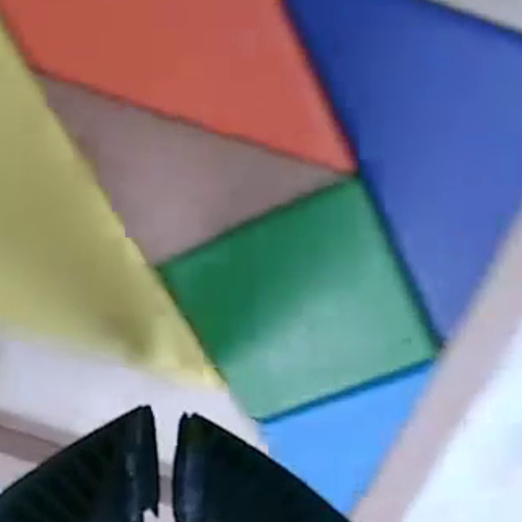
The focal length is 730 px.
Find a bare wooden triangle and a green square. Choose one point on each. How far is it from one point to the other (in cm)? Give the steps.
Bare wooden triangle: at (169, 179), depth ≈ 12.6 cm
Green square: at (300, 296), depth ≈ 13.4 cm
Offset across the image ≈ 3.1 cm
Depth offset = 13.4 - 12.6 = 0.8 cm
Straight-line distance = sqrt(offset across the image^2 + depth offset^2) = sqrt(3.1^2 + 0.8^2) = 3.2 cm
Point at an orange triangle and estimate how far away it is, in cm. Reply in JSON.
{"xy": [163, 34], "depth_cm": 11.4}
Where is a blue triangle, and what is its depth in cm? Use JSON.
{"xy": [438, 147], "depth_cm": 11.9}
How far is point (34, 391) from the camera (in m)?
0.152
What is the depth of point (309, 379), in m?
0.143
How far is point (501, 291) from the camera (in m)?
0.131
